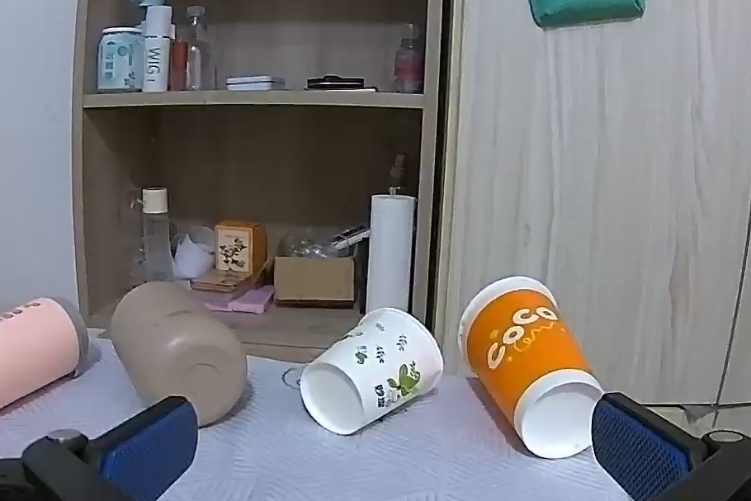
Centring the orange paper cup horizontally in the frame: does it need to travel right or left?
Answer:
left
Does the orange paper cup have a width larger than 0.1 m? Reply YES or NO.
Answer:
NO
